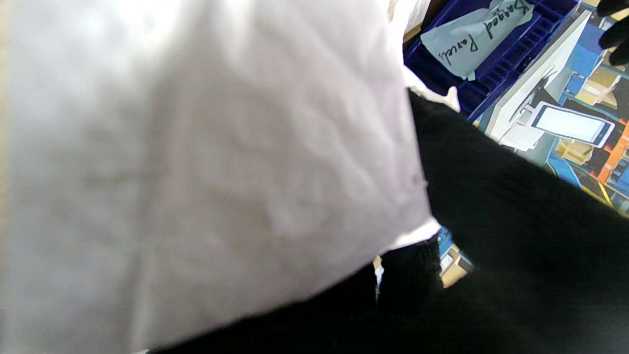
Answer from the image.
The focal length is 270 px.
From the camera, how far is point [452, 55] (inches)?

roughly 15.1 in

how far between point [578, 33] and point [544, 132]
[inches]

roughly 13.3 in

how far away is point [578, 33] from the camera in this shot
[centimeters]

roughly 68.8 cm

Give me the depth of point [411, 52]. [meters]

roughly 0.401 m

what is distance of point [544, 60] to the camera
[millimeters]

roughly 674 mm

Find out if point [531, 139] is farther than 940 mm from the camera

no

